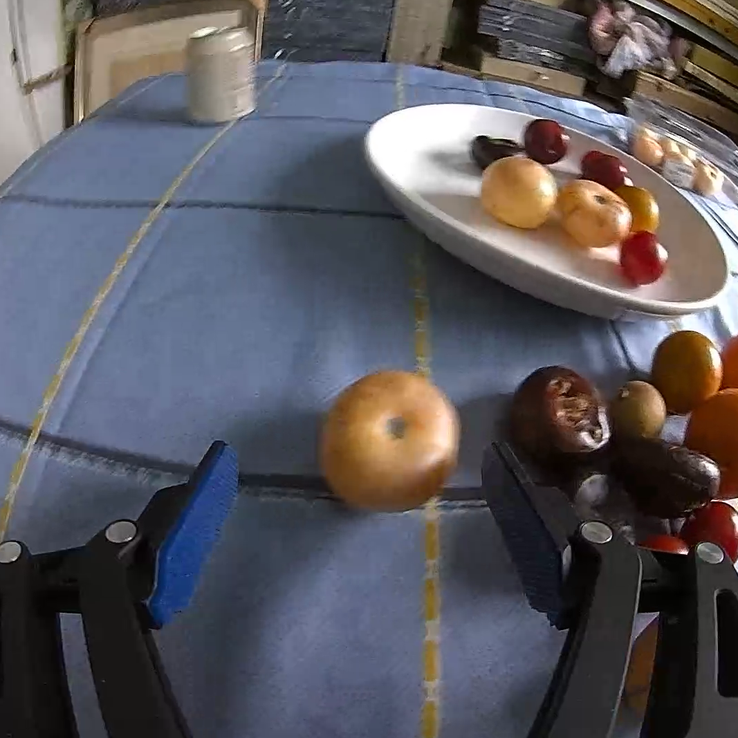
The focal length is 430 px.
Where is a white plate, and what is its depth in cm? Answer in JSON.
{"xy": [418, 151], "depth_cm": 27.9}
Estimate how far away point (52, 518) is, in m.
0.112
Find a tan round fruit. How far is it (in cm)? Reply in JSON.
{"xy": [391, 429], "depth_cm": 11.9}
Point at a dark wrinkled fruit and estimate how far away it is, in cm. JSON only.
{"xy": [668, 478], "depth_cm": 10.7}
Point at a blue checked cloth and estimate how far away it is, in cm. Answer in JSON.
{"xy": [264, 288], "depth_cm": 19.5}
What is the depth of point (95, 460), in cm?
13.0
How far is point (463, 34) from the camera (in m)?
1.103
